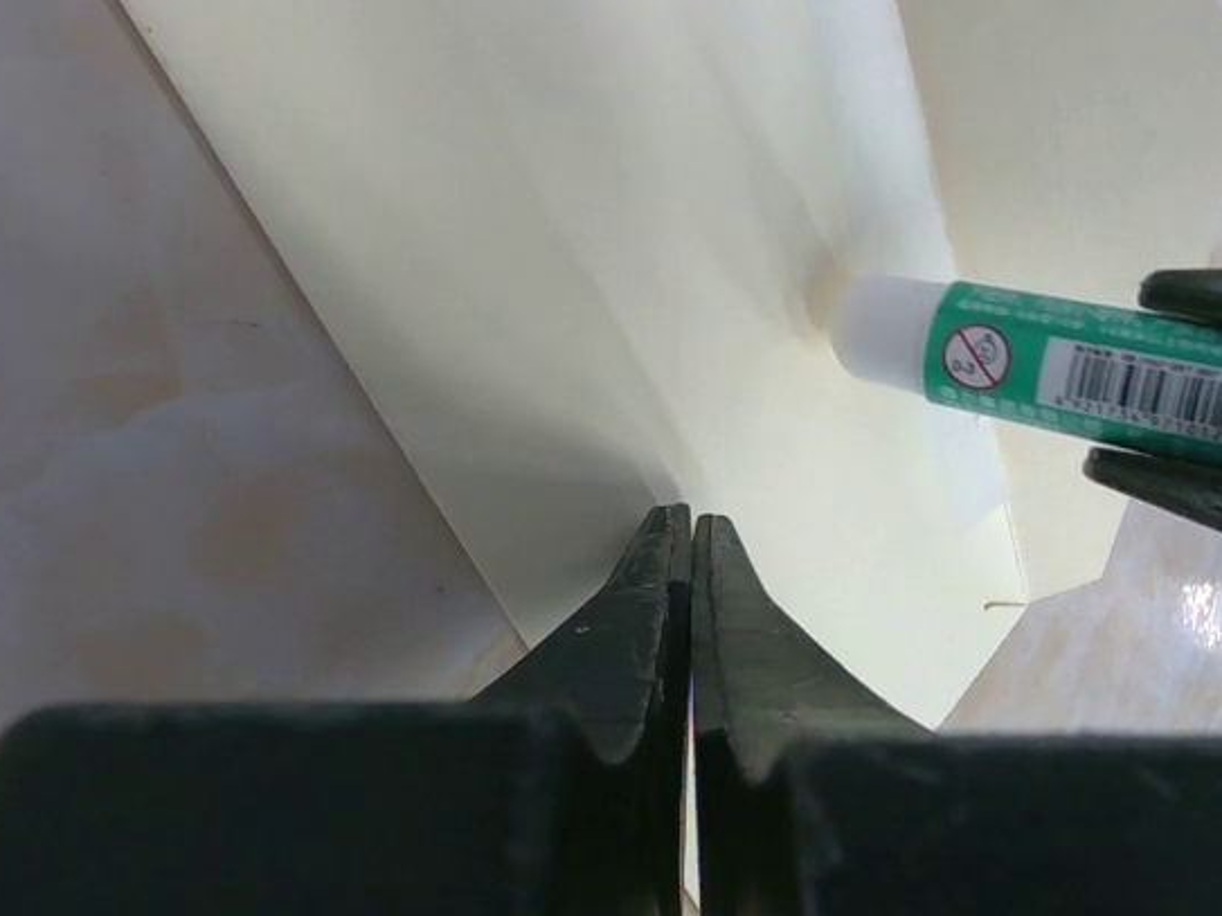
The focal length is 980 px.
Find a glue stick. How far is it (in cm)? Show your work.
Pixel: (1144, 381)
Opposite edges: (1108, 442), (1133, 312)
Size in pixels = √((1133 − 1108)² + (442 − 312)²) = 132 px
True size ≈ 1.8 cm
Depth = focal length × true size ÷ size in pixels = 980 × 1.8 ÷ 132 = 13.4 cm
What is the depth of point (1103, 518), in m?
0.25
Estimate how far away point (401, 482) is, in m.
0.12
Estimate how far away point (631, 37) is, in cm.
13.2
